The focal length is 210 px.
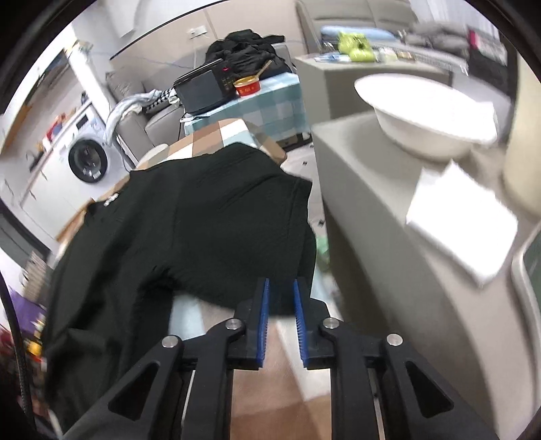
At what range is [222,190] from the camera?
0.831 ft

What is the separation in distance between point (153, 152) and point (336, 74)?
1416 millimetres

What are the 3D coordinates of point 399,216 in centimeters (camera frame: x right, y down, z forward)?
(8.3, -1.0, 12.6)

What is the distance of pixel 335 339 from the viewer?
6.9cm

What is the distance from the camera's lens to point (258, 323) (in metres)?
0.08

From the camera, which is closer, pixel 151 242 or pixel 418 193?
pixel 418 193

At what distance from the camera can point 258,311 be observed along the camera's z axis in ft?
0.29

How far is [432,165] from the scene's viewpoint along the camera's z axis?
136 millimetres

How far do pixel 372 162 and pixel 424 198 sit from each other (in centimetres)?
5.9

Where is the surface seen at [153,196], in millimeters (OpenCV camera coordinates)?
(-210, -59, 297)

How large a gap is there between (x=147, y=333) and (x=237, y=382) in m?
0.11

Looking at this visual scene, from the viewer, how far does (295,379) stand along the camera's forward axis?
129mm

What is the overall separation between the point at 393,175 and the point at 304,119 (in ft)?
3.18

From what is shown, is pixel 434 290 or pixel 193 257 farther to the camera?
pixel 193 257

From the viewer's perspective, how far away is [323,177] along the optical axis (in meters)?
0.24

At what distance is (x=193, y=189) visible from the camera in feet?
0.88

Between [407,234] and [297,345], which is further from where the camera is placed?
[297,345]
